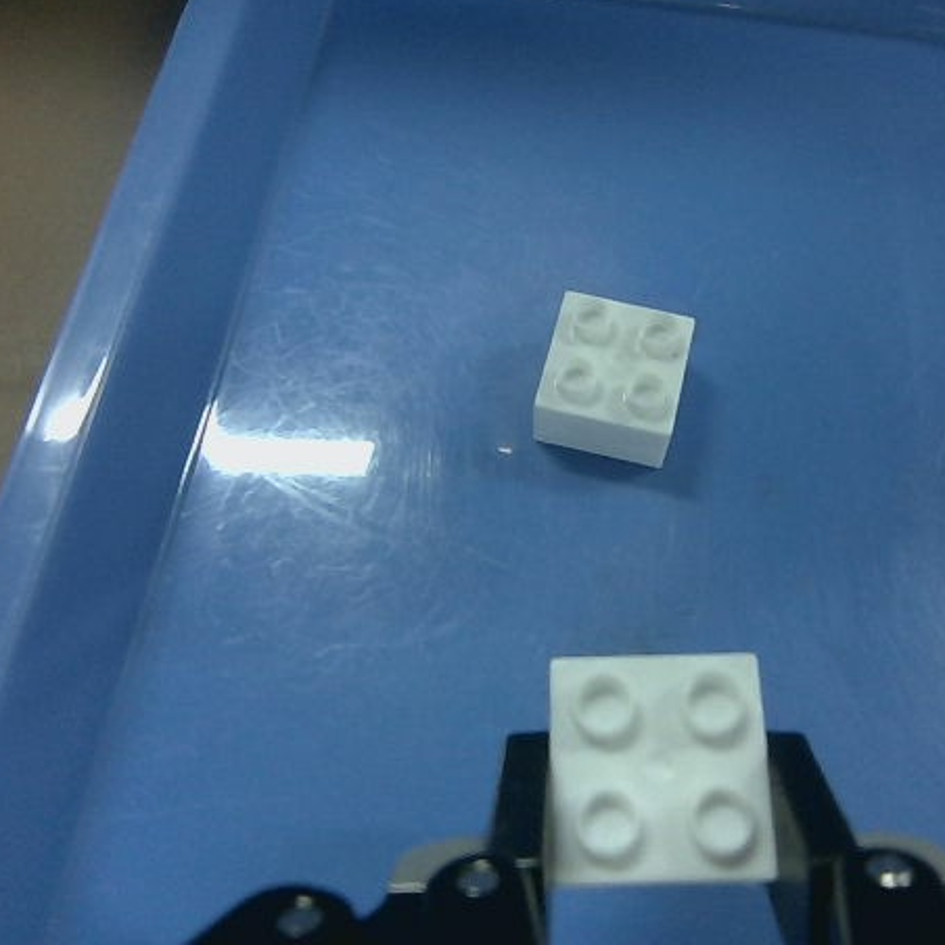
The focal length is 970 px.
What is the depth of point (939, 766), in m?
0.208
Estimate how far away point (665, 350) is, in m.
0.222
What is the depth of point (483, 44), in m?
0.286
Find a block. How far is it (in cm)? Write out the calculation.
Location: (659, 766)
Opposite edges: (659, 658), (663, 882)
Span in pixels = sqrt((663 - 659)^2 + (882 - 658)^2) = 224 px
Physical span ≈ 3.1 cm
Distance = focal length * physical span / span in pixels = 970 * 3.1 / 224 = 13.4 cm
